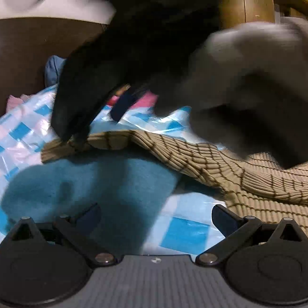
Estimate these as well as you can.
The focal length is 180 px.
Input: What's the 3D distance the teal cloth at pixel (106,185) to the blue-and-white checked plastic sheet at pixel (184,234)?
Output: 120 mm
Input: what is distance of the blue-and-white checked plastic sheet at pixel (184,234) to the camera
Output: 215 mm
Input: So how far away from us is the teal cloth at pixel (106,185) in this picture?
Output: 201 mm
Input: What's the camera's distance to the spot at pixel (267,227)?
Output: 79 mm
